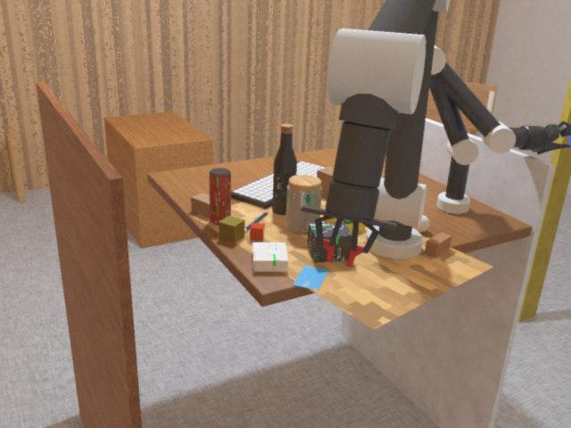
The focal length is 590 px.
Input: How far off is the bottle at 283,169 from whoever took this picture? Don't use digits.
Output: One hundred forty-seven centimetres.
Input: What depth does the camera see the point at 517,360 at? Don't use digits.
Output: Two hundred thirty-five centimetres.
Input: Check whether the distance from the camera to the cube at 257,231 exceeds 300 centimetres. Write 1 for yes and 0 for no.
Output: 0
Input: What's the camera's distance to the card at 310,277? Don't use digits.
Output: One hundred twenty-three centimetres.
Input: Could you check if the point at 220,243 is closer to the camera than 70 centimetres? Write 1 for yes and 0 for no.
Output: 0
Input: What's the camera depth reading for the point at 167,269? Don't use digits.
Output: Two hundred ninety centimetres.
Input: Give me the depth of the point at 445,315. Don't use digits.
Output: One hundred eighty-seven centimetres.
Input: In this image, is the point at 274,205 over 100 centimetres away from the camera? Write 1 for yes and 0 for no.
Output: 1
